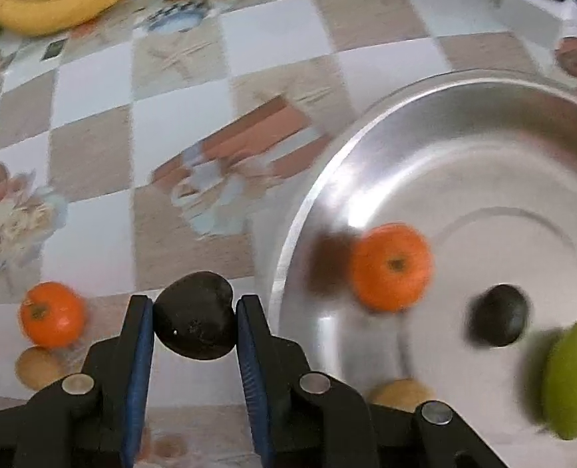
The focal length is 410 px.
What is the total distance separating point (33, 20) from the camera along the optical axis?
0.260m

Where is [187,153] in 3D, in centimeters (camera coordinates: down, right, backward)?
(-4.5, -5.6, -22.1)

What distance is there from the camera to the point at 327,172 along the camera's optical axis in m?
0.173

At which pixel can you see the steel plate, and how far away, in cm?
(524, 145), 18.9 cm

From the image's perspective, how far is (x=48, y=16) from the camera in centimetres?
25.8

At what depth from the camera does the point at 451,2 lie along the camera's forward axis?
0.759 feet

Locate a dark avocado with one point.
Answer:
(194, 324)

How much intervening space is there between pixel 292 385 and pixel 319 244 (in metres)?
0.099

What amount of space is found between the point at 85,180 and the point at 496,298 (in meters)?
0.232

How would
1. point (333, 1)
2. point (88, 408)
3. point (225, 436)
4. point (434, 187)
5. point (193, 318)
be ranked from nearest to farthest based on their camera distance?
point (88, 408) → point (193, 318) → point (225, 436) → point (434, 187) → point (333, 1)

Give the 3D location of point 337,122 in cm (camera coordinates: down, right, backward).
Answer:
(-5.9, 2.8, -21.4)

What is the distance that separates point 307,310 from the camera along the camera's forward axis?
0.174m

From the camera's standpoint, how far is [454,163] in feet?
0.640

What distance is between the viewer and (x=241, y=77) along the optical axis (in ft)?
0.758

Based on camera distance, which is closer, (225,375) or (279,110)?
(225,375)

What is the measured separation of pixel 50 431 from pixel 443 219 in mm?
182

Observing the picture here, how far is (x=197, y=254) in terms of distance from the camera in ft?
0.667

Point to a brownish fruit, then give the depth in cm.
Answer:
(402,394), 15.5 cm

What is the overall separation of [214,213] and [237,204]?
13mm

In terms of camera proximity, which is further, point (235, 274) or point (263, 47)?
point (263, 47)
